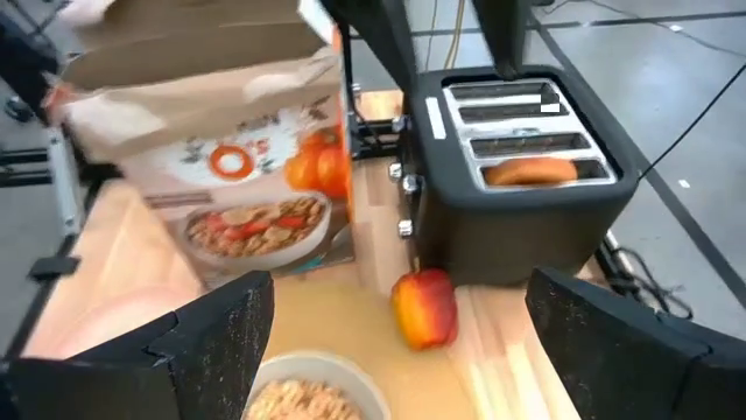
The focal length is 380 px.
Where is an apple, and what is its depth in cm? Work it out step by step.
Location: (426, 306)
Edges: (418, 271), (433, 347)
Apparent size = √((433 - 418)² + (347 - 271)²) = 77 px
Actual size ≈ 8.2 cm
Depth = focal length × actual size / apparent size = 380 × 8.2 / 77 = 40.5 cm
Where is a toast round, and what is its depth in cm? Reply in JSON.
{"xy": [530, 174], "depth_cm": 38.1}
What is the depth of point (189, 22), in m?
0.304
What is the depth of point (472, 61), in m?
2.101
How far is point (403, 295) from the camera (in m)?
0.416
